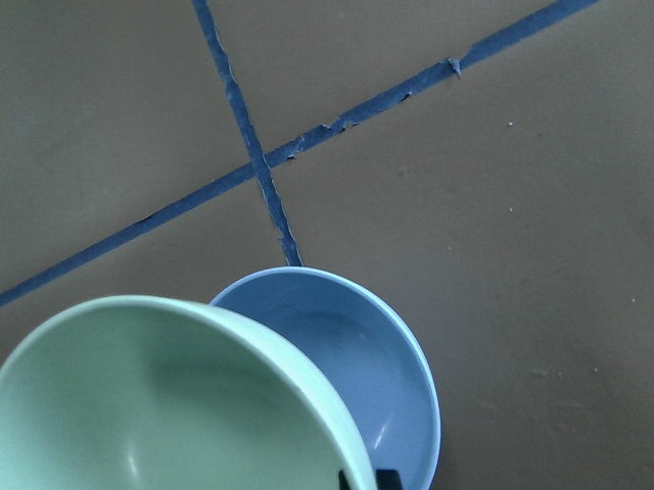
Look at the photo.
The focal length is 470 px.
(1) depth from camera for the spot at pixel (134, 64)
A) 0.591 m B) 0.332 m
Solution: B
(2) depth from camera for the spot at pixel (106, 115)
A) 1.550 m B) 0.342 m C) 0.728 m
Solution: B
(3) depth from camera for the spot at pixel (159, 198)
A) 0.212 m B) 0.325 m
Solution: B
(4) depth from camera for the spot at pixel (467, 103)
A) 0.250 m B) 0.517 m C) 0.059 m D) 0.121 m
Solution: A
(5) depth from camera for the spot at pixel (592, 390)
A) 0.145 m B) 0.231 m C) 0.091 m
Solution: B
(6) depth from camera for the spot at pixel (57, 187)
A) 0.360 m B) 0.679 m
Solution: A
